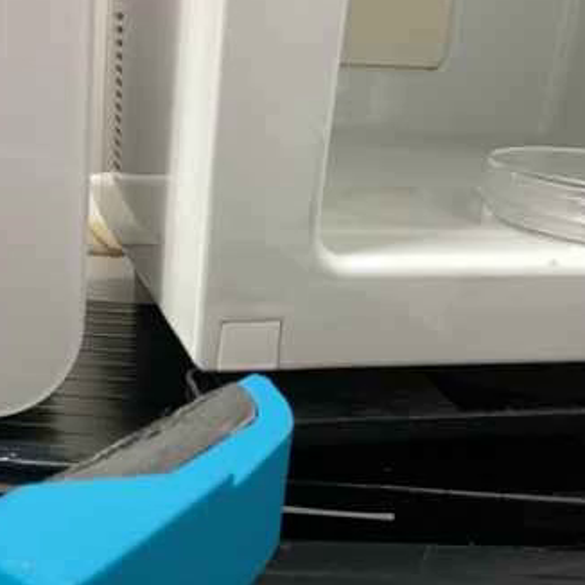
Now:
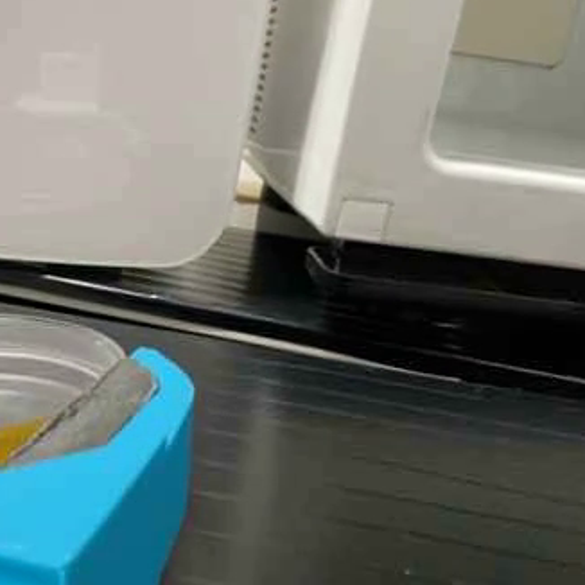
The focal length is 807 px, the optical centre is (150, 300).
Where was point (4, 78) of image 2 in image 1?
out of view
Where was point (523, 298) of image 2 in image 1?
[456, 415]
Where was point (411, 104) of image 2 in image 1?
[289, 197]
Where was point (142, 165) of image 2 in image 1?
out of view
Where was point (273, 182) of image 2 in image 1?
[138, 270]
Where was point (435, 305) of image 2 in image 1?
[351, 439]
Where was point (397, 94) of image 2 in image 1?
[269, 186]
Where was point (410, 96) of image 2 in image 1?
[285, 186]
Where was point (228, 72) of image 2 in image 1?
[51, 170]
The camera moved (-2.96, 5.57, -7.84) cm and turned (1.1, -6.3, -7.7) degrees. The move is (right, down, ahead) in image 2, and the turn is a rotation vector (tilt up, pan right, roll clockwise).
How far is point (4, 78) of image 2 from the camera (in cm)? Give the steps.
Match in image 1: out of view, so can't triangulate
Estimated depth: about 33.6 cm
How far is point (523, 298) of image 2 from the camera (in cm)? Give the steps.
Match in image 1: (456, 415)
Lens distortion: small
With the camera's turn undone = (456, 415) rotated by (-1.1, 6.3, 7.7) degrees = (543, 485)
Parallax in y = 485 - 298 = 187 px
Pixels from centre = 485 - 300 = 185 px
Depth = (focal length * move down - pixels from centre * move ahead) / parallax = (807 * 5.57 - 185 * (-7.84)) / 187 = (4494.99 - (-1450.4)) / 187 = 5945.39 / 187 = 31.8 cm
